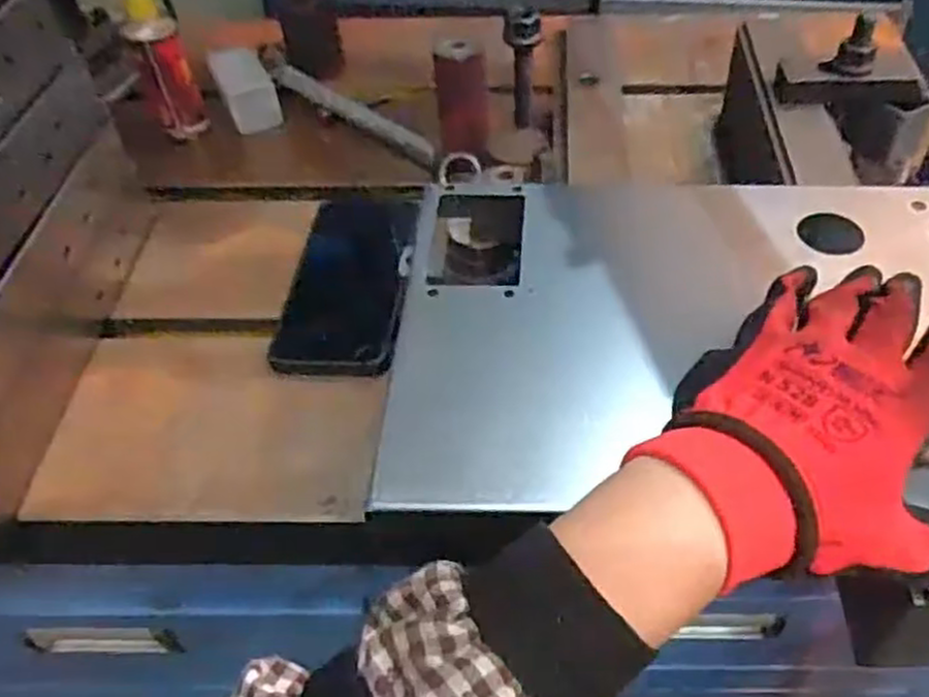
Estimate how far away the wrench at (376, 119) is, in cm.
66.1
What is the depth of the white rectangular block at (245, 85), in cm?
68.3
